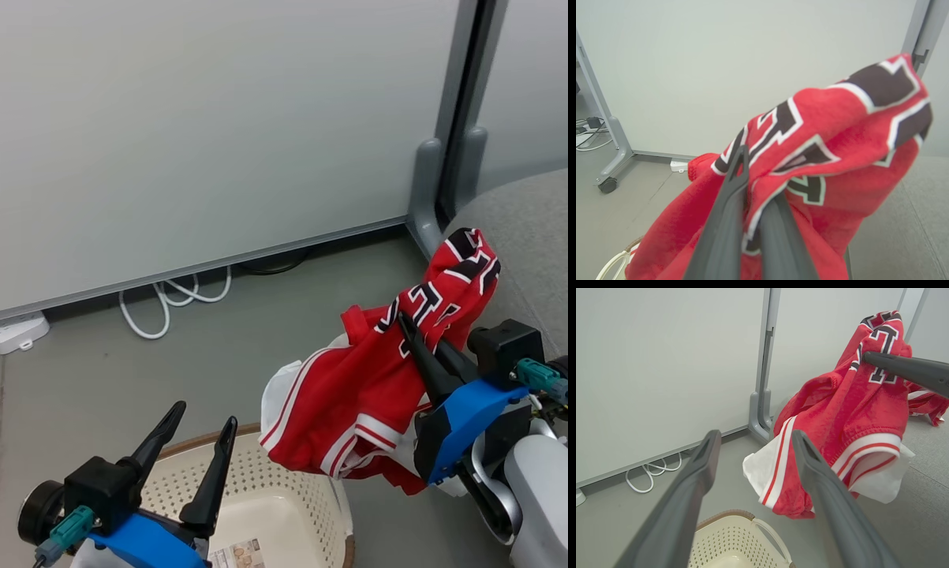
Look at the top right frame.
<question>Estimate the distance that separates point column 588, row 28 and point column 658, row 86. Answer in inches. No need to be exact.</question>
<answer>They're about 10 inches apart.</answer>
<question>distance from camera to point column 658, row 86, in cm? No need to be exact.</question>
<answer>Approximately 64 centimeters.</answer>
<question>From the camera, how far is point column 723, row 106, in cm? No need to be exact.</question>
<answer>Somewhere near 65 centimeters.</answer>
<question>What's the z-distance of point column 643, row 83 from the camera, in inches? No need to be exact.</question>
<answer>Roughly 25 inches from the viewpoint.</answer>
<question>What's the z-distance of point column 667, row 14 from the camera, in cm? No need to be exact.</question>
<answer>Point column 667, row 14 sits about 52 centimeters away.</answer>
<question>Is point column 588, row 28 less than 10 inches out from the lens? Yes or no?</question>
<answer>No.</answer>
